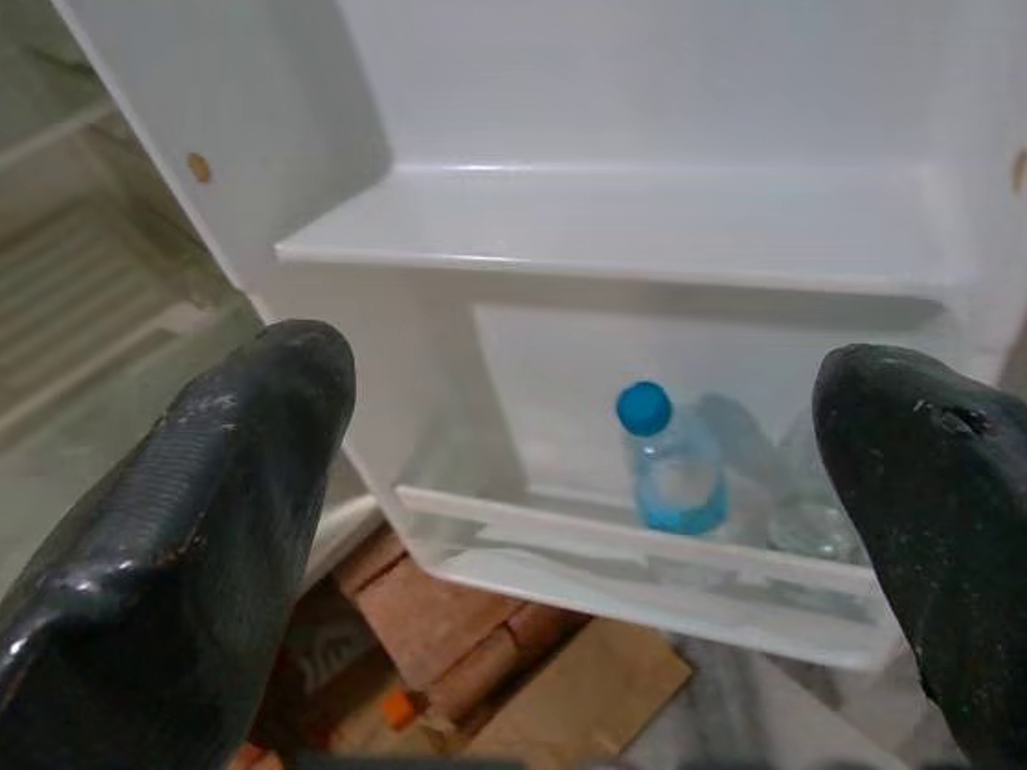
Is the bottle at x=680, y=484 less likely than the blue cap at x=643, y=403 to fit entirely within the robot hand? yes
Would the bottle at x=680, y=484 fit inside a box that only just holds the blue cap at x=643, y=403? no
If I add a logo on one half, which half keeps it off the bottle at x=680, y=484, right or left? left
